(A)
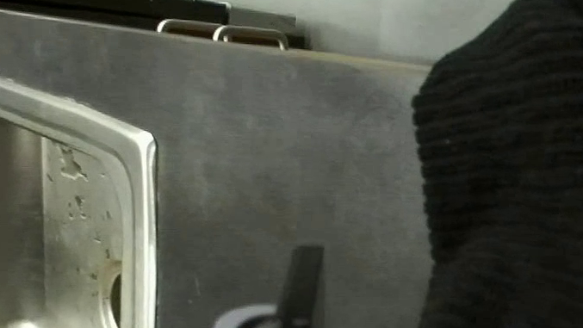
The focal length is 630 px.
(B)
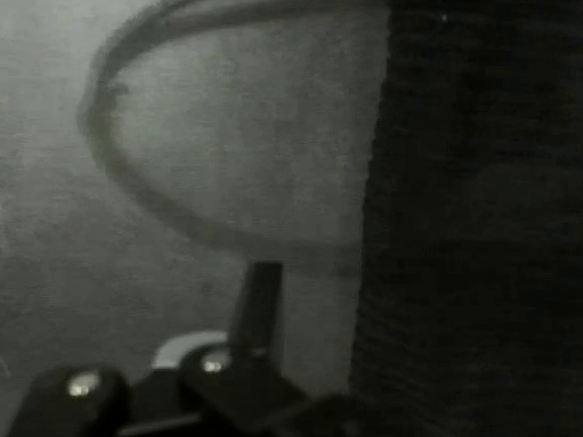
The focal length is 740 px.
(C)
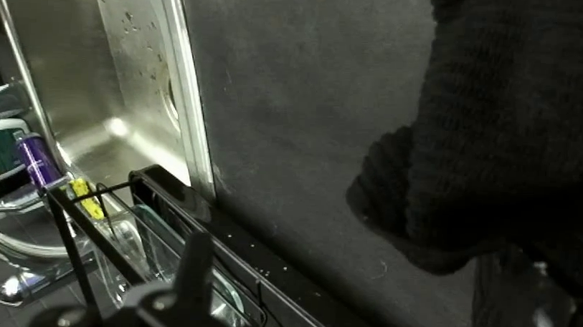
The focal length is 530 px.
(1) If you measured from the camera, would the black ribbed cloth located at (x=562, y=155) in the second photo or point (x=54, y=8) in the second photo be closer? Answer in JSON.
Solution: {"result": "black ribbed cloth located at (x=562, y=155) in the second photo"}
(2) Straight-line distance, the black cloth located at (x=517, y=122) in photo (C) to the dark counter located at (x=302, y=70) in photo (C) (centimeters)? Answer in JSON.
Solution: {"result_cm": 18}
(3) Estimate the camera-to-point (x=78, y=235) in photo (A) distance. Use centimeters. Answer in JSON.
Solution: {"result_cm": 82}
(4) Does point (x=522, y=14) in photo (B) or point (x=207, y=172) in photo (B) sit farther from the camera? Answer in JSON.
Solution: {"result": "point (x=207, y=172) in photo (B)"}
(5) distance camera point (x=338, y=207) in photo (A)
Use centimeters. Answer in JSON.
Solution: {"result_cm": 30}
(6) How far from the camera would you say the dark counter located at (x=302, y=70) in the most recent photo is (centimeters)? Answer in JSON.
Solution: {"result_cm": 32}
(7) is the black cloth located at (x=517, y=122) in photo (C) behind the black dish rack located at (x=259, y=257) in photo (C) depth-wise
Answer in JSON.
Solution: {"result": false}
